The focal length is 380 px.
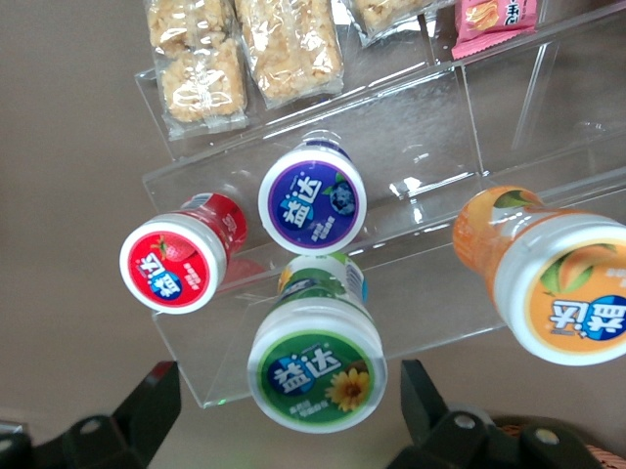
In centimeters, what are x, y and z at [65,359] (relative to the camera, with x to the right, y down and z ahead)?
(-29.2, 14.4, 43.2)

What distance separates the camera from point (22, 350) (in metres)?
0.43

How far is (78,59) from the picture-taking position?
33.4cm

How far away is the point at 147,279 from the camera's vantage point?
206 mm

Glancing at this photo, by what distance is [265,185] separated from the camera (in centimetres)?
18.9

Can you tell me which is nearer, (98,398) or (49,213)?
(49,213)

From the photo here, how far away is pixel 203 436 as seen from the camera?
0.46m

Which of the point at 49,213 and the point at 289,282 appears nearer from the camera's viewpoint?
the point at 289,282

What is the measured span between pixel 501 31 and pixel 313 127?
15.8cm

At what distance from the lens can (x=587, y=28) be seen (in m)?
0.30

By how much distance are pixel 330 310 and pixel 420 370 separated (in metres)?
0.04

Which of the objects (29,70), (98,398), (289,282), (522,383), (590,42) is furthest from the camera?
(98,398)

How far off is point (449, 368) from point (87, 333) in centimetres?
40.5

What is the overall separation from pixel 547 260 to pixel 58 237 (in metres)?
0.43

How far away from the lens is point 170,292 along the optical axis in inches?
8.20

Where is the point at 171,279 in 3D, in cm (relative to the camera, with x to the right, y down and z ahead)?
(-8.0, 2.5, 20.6)

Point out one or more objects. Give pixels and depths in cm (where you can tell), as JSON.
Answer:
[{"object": "clear acrylic rack", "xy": [429, 137]}, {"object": "blue-lidded bottle", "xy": [313, 207], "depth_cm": 18.9}, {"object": "orange-lidded bottle", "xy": [567, 293], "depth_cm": 13.0}, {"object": "red-lidded bottle", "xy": [169, 266], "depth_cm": 20.3}, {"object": "green gum", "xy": [315, 366], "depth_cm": 14.4}]

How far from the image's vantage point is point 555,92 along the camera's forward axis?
321 millimetres
